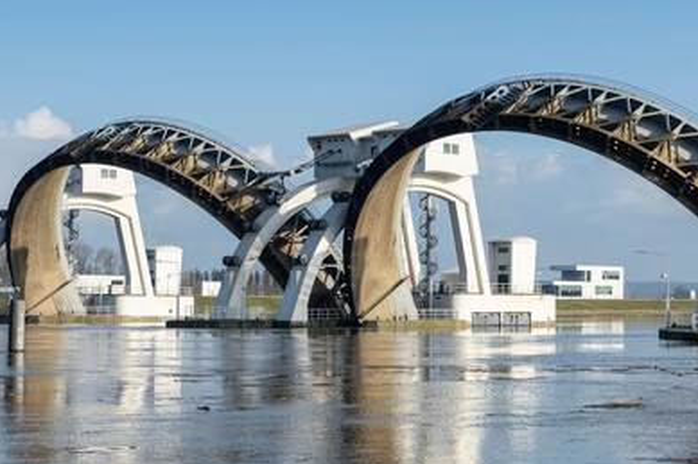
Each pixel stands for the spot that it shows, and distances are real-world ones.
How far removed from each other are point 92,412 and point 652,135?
4745 centimetres

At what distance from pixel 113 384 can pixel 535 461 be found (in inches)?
787

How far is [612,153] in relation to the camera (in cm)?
7131

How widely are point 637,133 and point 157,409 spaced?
45782mm

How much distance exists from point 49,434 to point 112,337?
56.9 meters

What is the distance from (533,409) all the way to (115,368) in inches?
809

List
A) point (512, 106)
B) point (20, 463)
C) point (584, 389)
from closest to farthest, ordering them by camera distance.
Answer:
point (20, 463), point (584, 389), point (512, 106)

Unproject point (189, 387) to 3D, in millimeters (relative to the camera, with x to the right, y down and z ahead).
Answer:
(-4200, 4116, 35785)

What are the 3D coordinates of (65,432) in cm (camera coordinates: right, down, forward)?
(-499, 354, 2398)

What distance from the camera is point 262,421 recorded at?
26.2m

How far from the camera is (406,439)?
894 inches

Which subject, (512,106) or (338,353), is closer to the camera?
(338,353)

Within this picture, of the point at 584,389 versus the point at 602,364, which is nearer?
the point at 584,389

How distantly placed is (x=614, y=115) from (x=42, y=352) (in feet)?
104

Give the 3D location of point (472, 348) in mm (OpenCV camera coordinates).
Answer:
(5843, 5502, 63701)

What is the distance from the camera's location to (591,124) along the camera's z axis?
234 feet

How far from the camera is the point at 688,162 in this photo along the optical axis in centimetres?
6911

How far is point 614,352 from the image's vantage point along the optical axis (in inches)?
2379

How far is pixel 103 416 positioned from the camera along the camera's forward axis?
2725cm

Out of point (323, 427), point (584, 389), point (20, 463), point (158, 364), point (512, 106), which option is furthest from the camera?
point (512, 106)

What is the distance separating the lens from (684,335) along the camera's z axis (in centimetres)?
6624

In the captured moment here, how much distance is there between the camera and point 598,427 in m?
24.5
